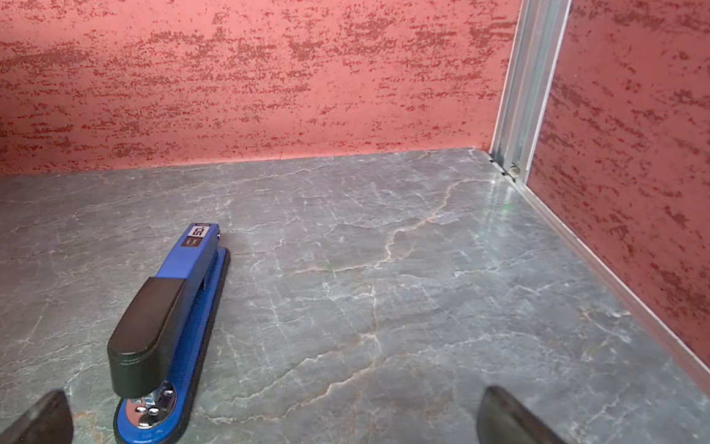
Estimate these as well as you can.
spatial distance the blue stapler at column 171, row 332 to the spot at pixel column 597, row 207 (cm) ... 39.8
spatial distance the spot at pixel column 20, row 76 to the spot at pixel column 392, row 291 (cm) ... 45.3
spatial distance the spot at pixel column 132, row 243 to the spot at pixel column 188, row 57 (cm) ... 20.5
spatial distance the spot at pixel column 290, row 252 to the spot at pixel column 153, row 436 (cm) ... 16.8
